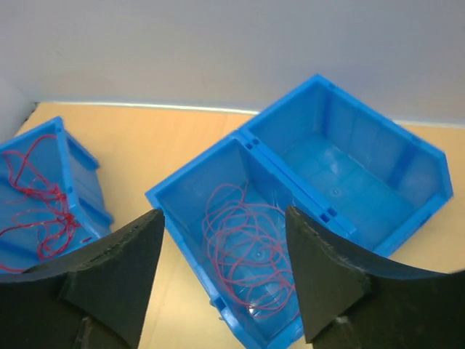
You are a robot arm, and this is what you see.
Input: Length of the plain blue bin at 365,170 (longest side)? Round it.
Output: Roughly 24 cm
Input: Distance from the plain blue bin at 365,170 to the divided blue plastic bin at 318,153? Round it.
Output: Roughly 8 cm
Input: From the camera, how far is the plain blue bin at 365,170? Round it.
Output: Roughly 44 cm
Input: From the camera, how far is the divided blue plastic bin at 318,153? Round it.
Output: Roughly 47 cm
